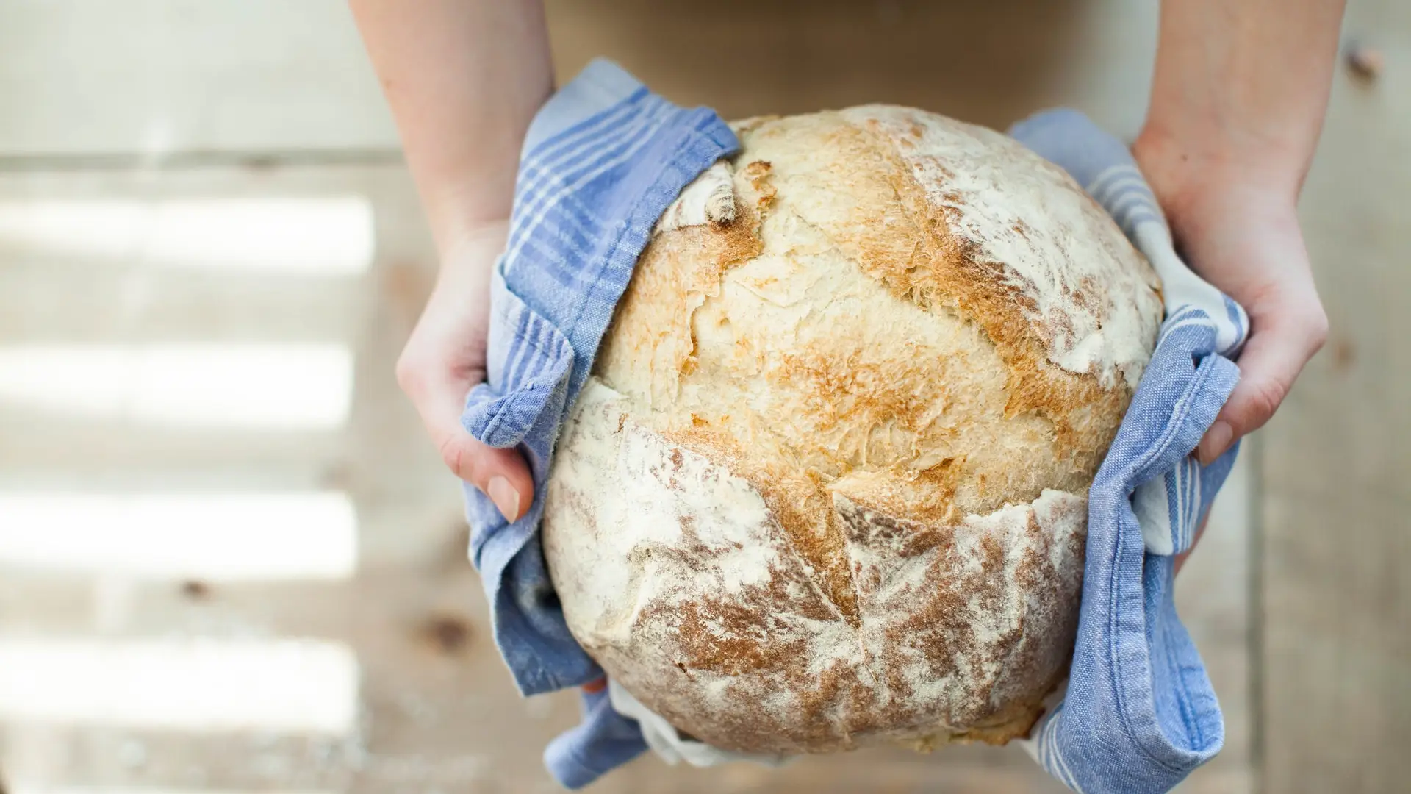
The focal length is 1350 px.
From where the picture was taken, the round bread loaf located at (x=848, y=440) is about 464 mm away.
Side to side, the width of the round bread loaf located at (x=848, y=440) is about 235 mm.
